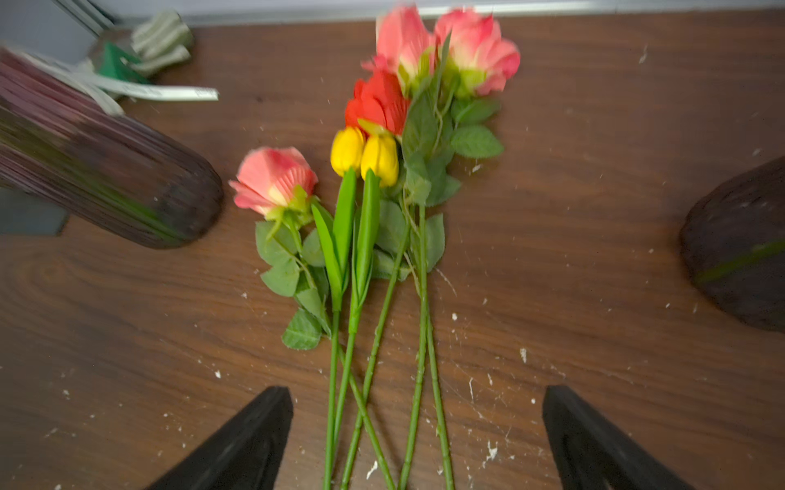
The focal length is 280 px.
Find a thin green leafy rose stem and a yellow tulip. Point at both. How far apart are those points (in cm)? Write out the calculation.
Thin green leafy rose stem: pixel (399, 257), depth ≈ 24.5 cm
Yellow tulip: pixel (380, 154), depth ≈ 24.7 cm
Gap across the image ≈ 8.8 cm
Depth gap = 24.7 - 24.5 = 0.2 cm
Total distance = sqrt(gap across the image^2 + depth gap^2) = sqrt(8.8^2 + 0.2^2) = 8.8 cm
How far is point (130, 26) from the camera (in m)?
0.511
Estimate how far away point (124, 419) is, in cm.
25.3
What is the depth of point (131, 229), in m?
0.261
